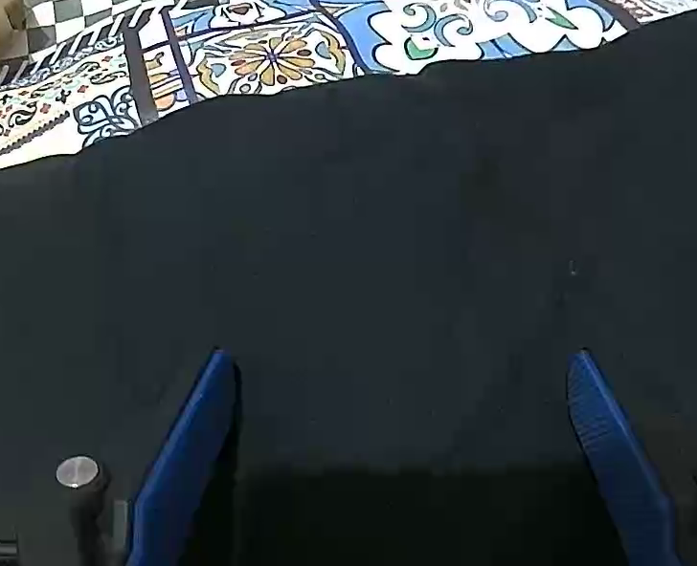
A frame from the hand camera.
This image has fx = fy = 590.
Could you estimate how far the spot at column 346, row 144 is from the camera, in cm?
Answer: 16.3 cm
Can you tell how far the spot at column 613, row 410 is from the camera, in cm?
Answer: 9.1 cm
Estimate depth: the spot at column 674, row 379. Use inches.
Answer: 5.0 in
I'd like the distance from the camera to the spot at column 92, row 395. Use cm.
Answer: 12.7 cm
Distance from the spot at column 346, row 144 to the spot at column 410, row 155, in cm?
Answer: 1.8 cm
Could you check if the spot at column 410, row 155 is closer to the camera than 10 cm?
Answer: nope
